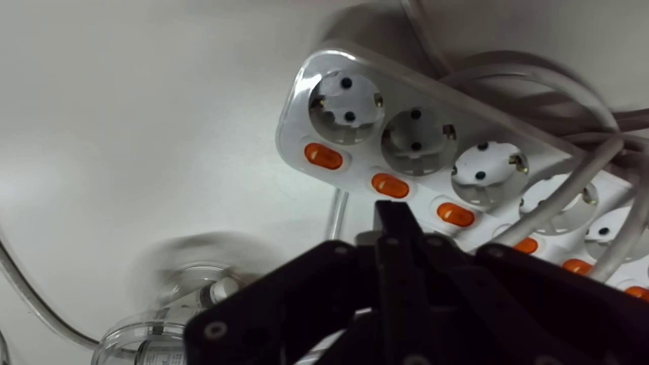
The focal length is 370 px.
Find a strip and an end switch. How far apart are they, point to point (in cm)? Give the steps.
Strip: at (435, 187), depth ≈ 20.7 cm
End switch: at (323, 155), depth ≈ 20.8 cm
Offset across the image ≈ 6.5 cm
Depth offset = 20.8 − 20.7 = 0.1 cm
Straight-line distance = √(offset across the image² + depth offset²) = √(6.5² + 0.1²) = 6.5 cm
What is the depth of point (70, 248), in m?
0.304
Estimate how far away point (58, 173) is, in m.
0.278
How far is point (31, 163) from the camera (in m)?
0.276
